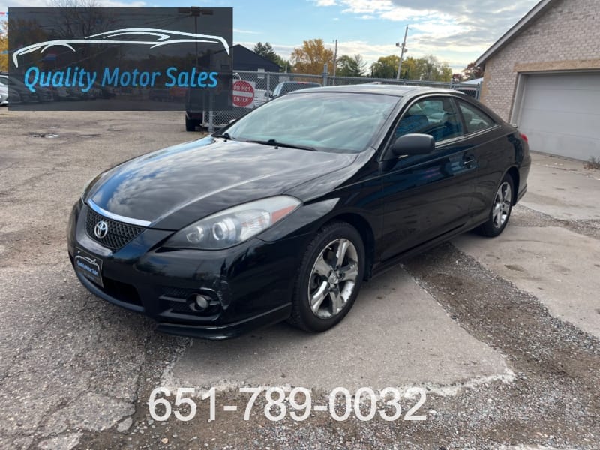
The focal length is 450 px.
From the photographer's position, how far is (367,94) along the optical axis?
12.6 ft

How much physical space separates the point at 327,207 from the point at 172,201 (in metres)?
0.91

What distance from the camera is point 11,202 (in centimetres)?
571

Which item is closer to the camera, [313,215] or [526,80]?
[313,215]

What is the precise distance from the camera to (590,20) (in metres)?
11.4

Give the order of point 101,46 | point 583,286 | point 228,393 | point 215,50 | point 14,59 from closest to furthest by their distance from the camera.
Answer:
1. point 228,393
2. point 583,286
3. point 215,50
4. point 101,46
5. point 14,59

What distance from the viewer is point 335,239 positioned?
2.86 meters

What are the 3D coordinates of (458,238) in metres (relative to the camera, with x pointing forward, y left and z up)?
(5.15, -1.80, -0.15)

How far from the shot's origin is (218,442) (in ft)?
6.81

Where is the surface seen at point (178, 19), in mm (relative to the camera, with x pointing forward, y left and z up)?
(17109, 4600, 7742)

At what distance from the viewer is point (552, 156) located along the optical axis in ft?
41.6

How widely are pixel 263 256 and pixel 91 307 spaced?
1506 millimetres

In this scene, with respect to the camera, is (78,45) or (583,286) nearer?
(583,286)

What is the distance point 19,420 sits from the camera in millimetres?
2131

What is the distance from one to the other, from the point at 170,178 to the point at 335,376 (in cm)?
157

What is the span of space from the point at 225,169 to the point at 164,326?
1082 mm

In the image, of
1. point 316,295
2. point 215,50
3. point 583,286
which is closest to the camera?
point 316,295

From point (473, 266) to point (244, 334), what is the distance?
2678mm

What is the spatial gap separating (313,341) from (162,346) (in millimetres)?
936

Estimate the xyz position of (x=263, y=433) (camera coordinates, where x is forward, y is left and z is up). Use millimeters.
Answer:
(2145, 172, -985)

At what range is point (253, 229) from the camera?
246cm

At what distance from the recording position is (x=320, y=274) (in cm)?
285

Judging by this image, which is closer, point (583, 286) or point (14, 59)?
point (583, 286)
